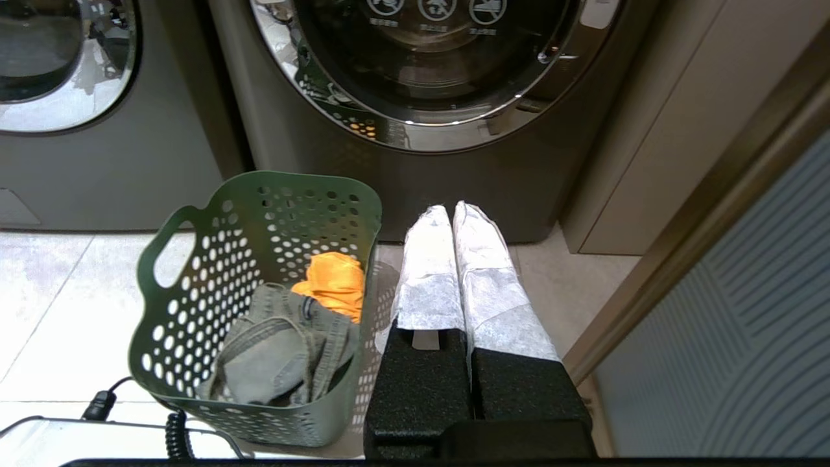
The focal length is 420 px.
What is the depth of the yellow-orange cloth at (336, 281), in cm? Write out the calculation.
Physical size ≈ 10.8 cm
Opposite edges: (324, 306), (349, 256)
Apparent size = sqrt((349 - 324)^2 + (306 - 256)^2) = 56 px
Distance from the camera = focal length * physical size / apparent size = 420 * 10.8 / 56 = 81.0 cm
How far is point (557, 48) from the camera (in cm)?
64.7
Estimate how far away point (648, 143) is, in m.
0.771
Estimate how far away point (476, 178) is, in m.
0.849
